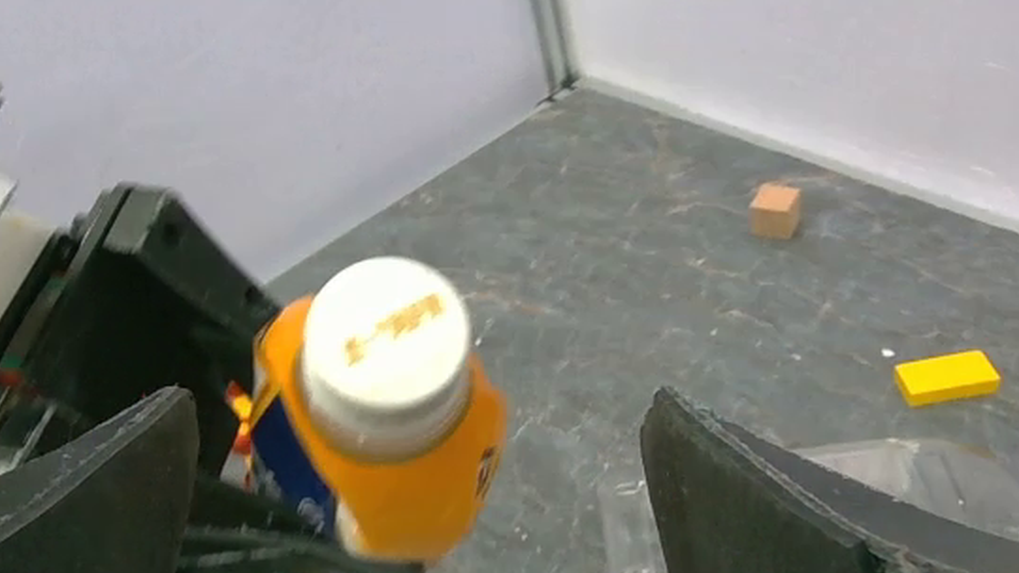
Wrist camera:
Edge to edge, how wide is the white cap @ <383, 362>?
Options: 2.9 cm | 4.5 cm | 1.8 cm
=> 2.9 cm
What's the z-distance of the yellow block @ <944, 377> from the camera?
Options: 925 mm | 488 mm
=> 488 mm
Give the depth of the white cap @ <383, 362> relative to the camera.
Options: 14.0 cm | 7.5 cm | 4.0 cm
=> 14.0 cm
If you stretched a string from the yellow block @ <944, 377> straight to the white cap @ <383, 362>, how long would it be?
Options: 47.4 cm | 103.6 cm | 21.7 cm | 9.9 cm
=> 47.4 cm
